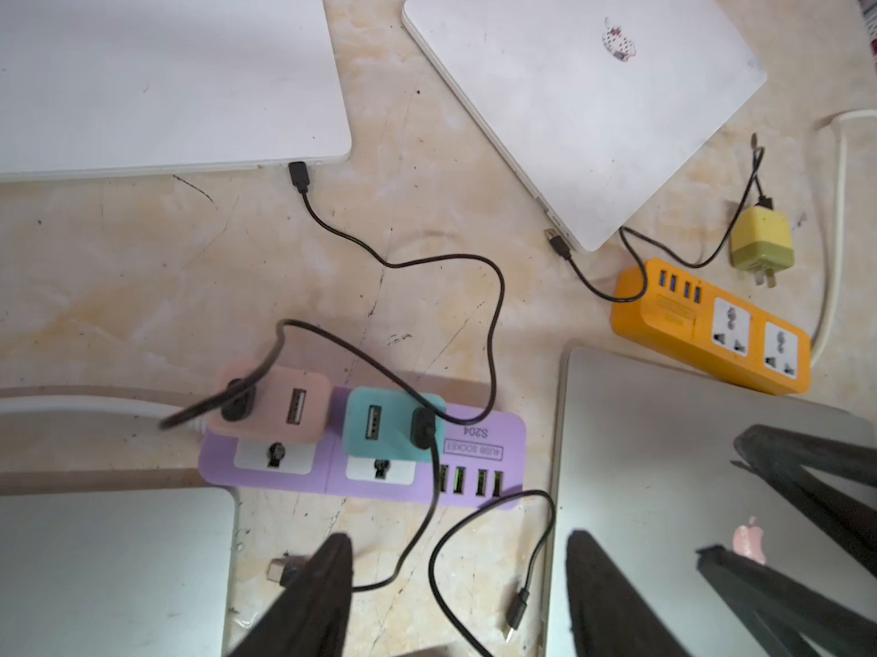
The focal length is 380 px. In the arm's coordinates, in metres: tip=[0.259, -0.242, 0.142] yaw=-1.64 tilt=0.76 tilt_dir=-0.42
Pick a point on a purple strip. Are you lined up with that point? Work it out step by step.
Purple strip: pixel (330, 469)
Where the gripper would land, going straight down: (391, 494)
Error right in the image ≈ -0.029 m
Error up in the image ≈ 0.012 m
Image right, in the arm's axes = (cos(yaw), sin(yaw)) = (cos(-1.64), sin(-1.64)) = (-0.069, -0.998)
Image up, in the arm's axes = (-sin(yaw), cos(yaw)) = (0.998, -0.069)
Move = error right × image right + error up × image up = -0.029 × (-0.069, -0.998) + 0.012 × (0.998, -0.069) = (0.014, 0.028) m
New position = tip + move = (0.259, -0.242) + (0.014, 0.028) = (0.273, -0.214) m
Length of the move = √(0.014² + 0.028²) = 0.031 m
Lined up (within 0.02 m)? 0.031 ≥ 0.02, so no
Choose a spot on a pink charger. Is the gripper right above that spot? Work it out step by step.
Pink charger: pixel (271, 407)
Where the gripper would land, going straight down: (391, 494)
Error right in the image ≈ -0.052 m
Error up in the image ≈ 0.037 m
Image right, in the arm's axes = (cos(yaw), sin(yaw)) = (cos(-1.64), sin(-1.64)) = (-0.069, -0.998)
Image up, in the arm's axes = (-sin(yaw), cos(yaw)) = (0.998, -0.069)
Move = error right × image right + error up × image up = -0.052 × (-0.069, -0.998) + 0.037 × (0.998, -0.069) = (0.041, 0.049) m
New position = tip + move = (0.259, -0.242) + (0.041, 0.049) = (0.300, -0.193) m
Length of the move = √(0.041² + 0.049²) = 0.064 m
Lined up (within 0.02 m)? 0.064 ≥ 0.02, so no
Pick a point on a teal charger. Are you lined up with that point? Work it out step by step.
Teal charger: pixel (387, 428)
Where the gripper would land, going straight down: (391, 494)
Error right in the image ≈ -0.010 m
Error up in the image ≈ 0.029 m
Image right, in the arm's axes = (cos(yaw), sin(yaw)) = (cos(-1.64), sin(-1.64)) = (-0.069, -0.998)
Image up, in the arm's axes = (-sin(yaw), cos(yaw)) = (0.998, -0.069)
Move = error right × image right + error up × image up = -0.010 × (-0.069, -0.998) + 0.029 × (0.998, -0.069) = (0.030, 0.008) m
New position = tip + move = (0.259, -0.242) + (0.030, 0.008) = (0.289, -0.234) m
Length of the move = √(0.030² + 0.008²) = 0.031 m
Lined up (within 0.02 m)? 0.031 ≥ 0.02, so no
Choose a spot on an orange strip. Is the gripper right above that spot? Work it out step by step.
Orange strip: pixel (666, 318)
Where the gripper would land, going straight down: (391, 494)
Error right in the image ≈ 0.183 m
Error up in the image ≈ 0.099 m
Image right, in the arm's axes = (cos(yaw), sin(yaw)) = (cos(-1.64), sin(-1.64)) = (-0.069, -0.998)
Image up, in the arm's axes = (-sin(yaw), cos(yaw)) = (0.998, -0.069)
Move = error right × image right + error up × image up = 0.183 × (-0.069, -0.998) + 0.099 × (0.998, -0.069) = (0.086, -0.189) m
New position = tip + move = (0.259, -0.242) + (0.086, -0.189) = (0.345, -0.431) m
Length of the move = √(0.086² + (-0.189)²) = 0.208 m
Lined up (within 0.02 m)? 0.208 ≥ 0.02, so no
